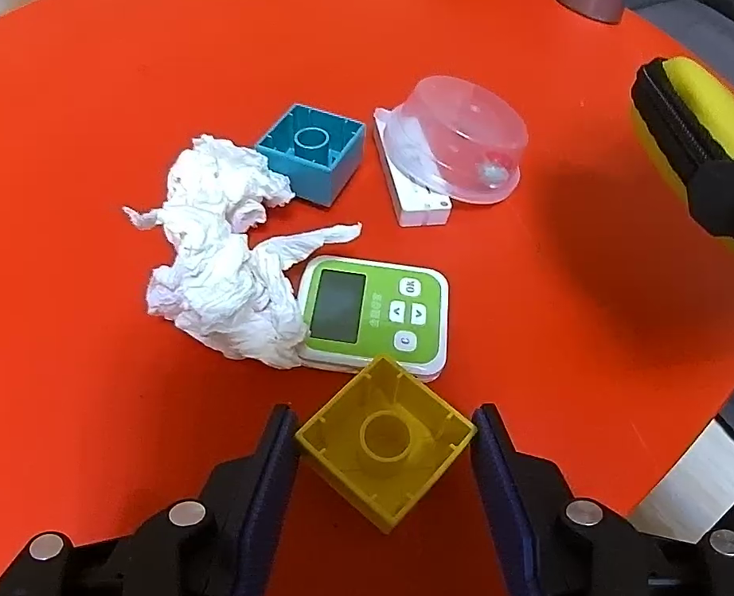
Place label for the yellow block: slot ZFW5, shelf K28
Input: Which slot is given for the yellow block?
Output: ZFW5
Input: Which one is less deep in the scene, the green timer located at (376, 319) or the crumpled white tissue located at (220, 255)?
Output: The crumpled white tissue.
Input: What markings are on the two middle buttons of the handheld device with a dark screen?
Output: Up and down arrows
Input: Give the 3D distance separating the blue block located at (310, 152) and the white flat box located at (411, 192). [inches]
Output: Around 1.6 inches.
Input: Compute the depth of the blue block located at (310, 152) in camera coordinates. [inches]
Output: Around 6.8 inches.
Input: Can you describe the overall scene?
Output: A robot gripper holds a yellow, hollow block above a red tabletop. On the table are a green and white electronic device, a crumpled white tissue, a teal block, a clear plastic container and a small white box. Part of a yellow and black object shows at the right edge.
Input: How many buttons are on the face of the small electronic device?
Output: There are four buttons.
